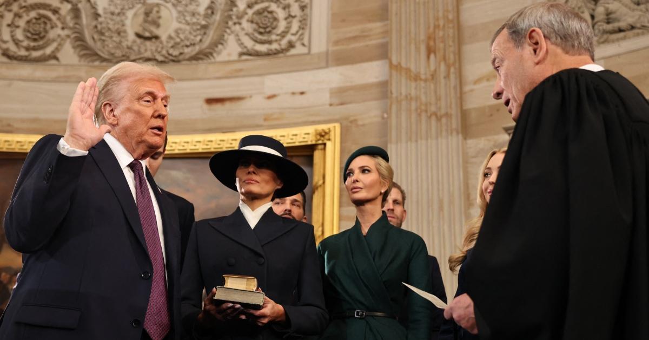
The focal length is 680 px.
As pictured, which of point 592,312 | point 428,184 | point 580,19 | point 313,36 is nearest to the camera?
point 592,312

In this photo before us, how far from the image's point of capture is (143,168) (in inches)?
120

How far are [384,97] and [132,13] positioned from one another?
129 inches

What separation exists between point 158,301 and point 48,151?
2.42ft

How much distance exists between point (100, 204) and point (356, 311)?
1.47 metres

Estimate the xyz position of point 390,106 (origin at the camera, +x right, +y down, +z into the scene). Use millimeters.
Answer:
(657, -625, 6719)

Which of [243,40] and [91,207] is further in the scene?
[243,40]

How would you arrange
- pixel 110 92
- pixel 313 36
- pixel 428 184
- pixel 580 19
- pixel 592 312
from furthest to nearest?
1. pixel 313 36
2. pixel 428 184
3. pixel 110 92
4. pixel 580 19
5. pixel 592 312

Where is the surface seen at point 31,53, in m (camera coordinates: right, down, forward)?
(-3.44, -1.37, 7.95)

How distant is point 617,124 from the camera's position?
199 centimetres

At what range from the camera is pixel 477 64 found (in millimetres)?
6598

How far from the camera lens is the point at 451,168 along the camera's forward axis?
247 inches

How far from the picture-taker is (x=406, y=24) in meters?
6.93

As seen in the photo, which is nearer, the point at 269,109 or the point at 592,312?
the point at 592,312

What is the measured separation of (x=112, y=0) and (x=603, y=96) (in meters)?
7.15

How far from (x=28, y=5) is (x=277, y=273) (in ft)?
20.8

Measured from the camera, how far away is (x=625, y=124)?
201 centimetres

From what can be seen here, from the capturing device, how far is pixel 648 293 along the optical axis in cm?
182

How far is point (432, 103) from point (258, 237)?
362 cm

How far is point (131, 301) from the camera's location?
8.52 ft

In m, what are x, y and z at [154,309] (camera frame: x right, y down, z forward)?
(-0.68, 0.56, 2.73)

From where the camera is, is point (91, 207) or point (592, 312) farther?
point (91, 207)

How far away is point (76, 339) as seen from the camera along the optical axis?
2.42 metres
